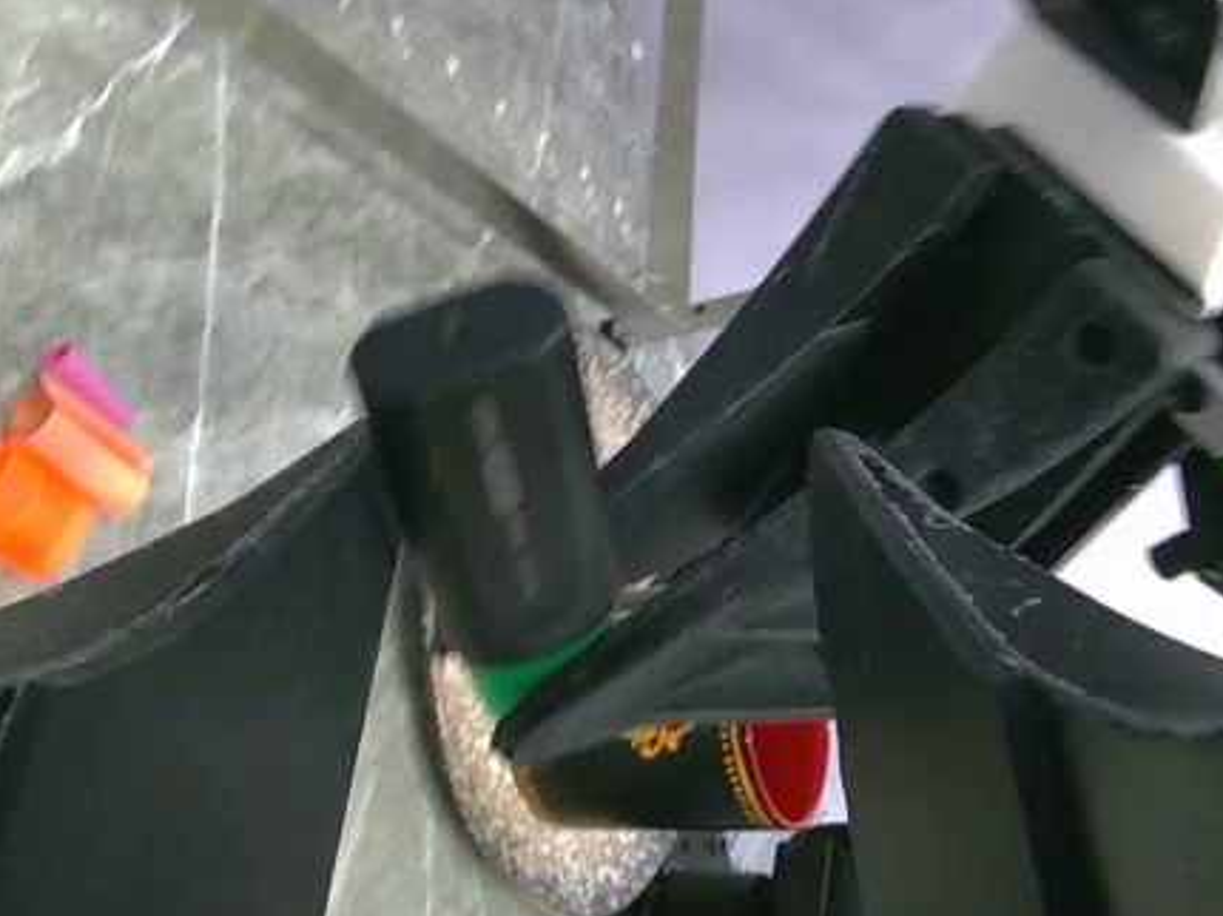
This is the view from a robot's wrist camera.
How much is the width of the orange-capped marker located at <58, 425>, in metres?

0.018 m.

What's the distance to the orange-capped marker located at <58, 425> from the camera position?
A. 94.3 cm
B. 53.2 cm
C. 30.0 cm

C.

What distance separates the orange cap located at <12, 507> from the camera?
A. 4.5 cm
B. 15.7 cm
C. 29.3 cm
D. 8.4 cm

C.

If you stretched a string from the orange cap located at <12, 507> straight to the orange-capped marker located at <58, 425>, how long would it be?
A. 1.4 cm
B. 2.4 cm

B.

